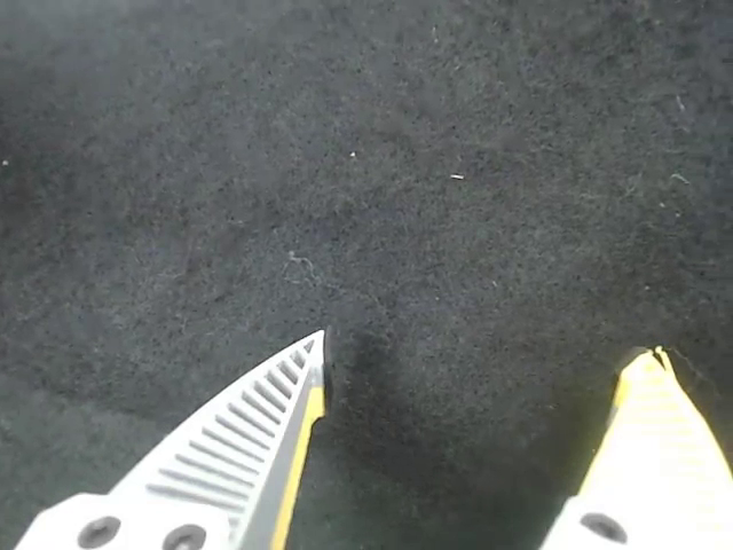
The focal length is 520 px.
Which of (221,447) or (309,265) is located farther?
(309,265)

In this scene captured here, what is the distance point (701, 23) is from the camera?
0.14m

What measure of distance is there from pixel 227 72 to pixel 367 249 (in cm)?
5.9

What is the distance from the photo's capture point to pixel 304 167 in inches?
5.36

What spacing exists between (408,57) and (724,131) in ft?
0.28

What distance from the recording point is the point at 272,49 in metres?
0.14

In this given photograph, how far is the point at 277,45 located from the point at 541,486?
5.22 inches

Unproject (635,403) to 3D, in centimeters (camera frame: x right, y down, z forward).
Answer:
(5.5, 2.7, 10.3)

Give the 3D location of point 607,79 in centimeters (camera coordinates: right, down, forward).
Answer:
(6.6, -4.9, 13.5)

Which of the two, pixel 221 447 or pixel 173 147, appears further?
pixel 173 147

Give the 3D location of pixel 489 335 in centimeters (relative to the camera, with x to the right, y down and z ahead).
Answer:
(3.5, 1.7, 13.4)

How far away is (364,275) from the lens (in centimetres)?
13.5

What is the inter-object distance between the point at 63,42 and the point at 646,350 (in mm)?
171

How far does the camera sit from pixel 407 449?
0.13 meters

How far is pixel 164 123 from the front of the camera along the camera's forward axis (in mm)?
137

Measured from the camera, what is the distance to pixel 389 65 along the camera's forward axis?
0.14m

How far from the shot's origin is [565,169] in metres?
0.14

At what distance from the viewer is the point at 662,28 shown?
0.14m

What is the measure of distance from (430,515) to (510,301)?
58 millimetres

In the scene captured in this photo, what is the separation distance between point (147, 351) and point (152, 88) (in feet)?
0.22
